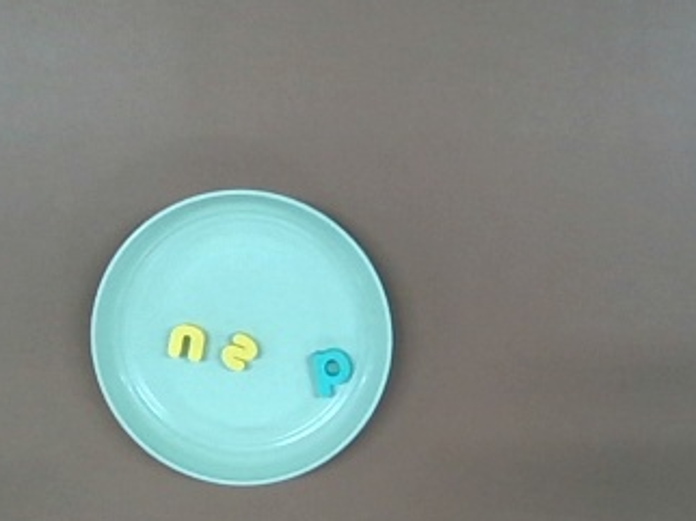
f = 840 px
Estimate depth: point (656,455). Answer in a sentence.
I'd estimate 590 millimetres.
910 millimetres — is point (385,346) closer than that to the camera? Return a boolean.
True
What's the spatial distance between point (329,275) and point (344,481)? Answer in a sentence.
It comes to 148 millimetres.
